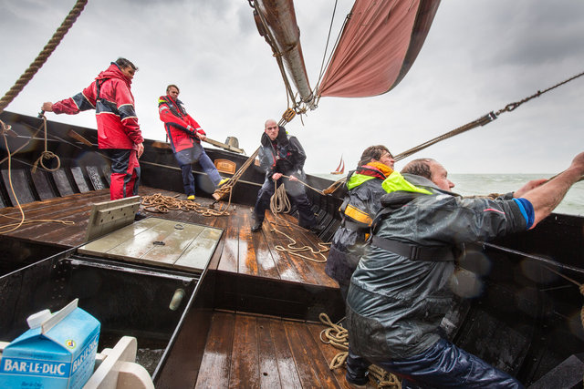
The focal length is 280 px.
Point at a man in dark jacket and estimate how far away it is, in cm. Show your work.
Position in the image: (358, 214)
Edges: (343, 300), (380, 145)
Size in pixels = √((380 - 343)² + (300 - 145)²) = 159 px
True size ≈ 115.6 cm
Depth = focal length · true size / size in pixels = 280 · 115.6 / 159 = 203.6 cm
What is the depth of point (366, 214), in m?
1.953
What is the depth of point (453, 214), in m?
1.273
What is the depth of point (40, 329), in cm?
74.3
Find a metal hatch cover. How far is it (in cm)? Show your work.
Position in the image: (160, 243)
Edges: (79, 247), (216, 243)
Size in pixels = √((216 - 79)² + (247 - 243)²) = 137 px
True size ≈ 88.0 cm
Depth = focal length · true size / size in pixels = 280 · 88.0 / 137 = 179.9 cm
